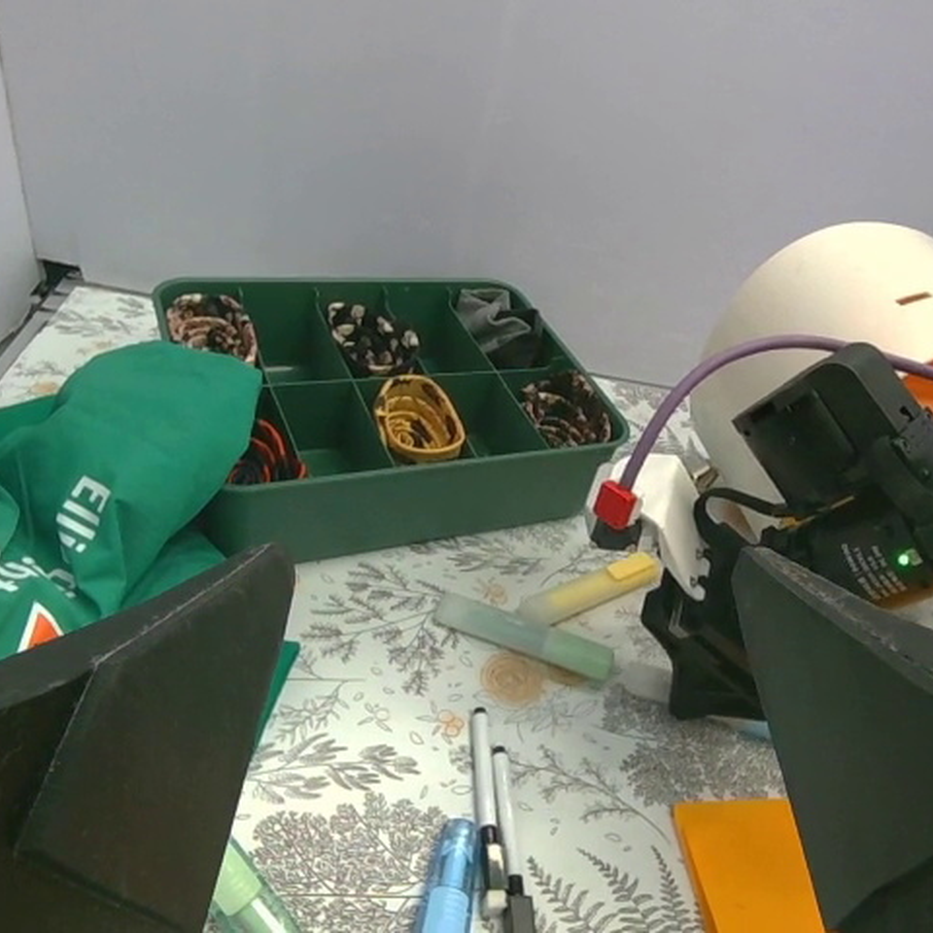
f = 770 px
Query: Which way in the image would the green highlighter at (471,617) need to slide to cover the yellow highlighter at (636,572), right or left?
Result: right
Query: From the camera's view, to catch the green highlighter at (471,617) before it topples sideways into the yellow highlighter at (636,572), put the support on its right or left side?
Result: right
